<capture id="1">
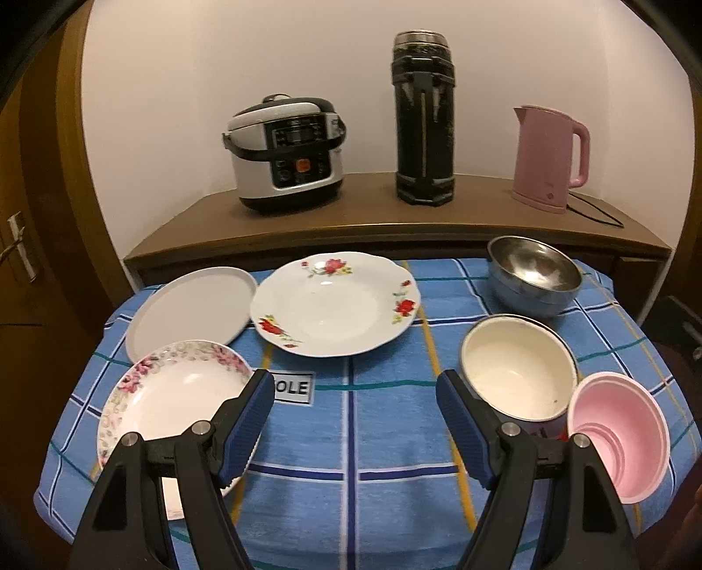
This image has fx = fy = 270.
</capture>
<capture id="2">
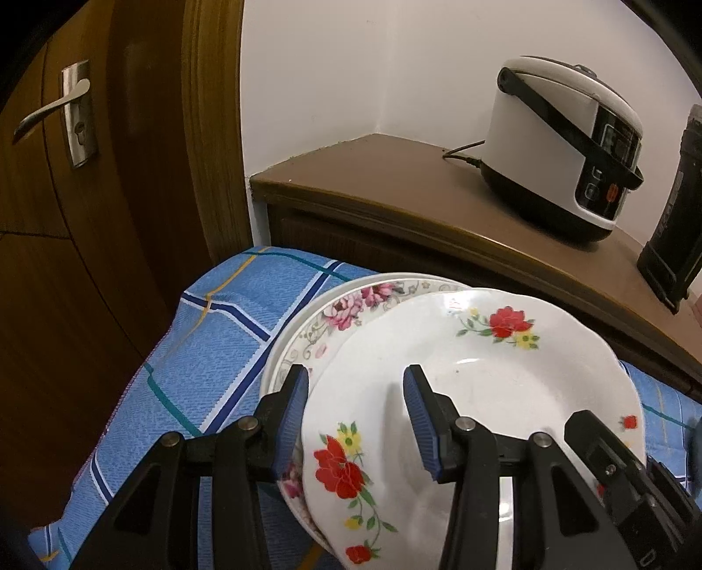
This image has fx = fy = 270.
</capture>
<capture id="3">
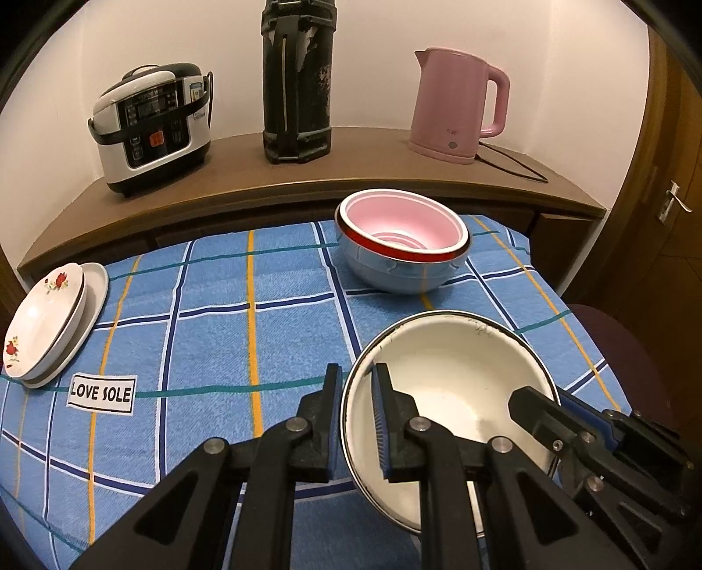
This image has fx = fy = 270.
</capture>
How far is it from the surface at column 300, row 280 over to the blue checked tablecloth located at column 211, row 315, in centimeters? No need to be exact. Estimated: 9 cm.
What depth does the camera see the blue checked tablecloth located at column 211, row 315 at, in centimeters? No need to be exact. It's about 22 cm away.
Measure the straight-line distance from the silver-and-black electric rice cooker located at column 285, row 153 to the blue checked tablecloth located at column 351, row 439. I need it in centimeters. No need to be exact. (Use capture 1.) About 40 cm apart.
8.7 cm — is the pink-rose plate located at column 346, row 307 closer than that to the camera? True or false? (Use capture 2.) False.
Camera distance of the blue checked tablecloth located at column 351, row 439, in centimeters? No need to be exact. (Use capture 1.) Around 18 cm.
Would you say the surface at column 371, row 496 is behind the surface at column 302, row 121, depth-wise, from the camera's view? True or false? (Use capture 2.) False.
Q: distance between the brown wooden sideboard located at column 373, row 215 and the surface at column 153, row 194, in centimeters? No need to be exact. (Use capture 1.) 52 cm
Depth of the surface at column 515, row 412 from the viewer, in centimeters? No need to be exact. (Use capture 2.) It's 12 cm away.
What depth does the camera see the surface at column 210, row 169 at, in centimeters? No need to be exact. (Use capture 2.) Roughly 20 cm from the viewpoint.
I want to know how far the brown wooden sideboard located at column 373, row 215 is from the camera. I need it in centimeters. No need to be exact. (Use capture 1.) About 41 cm.
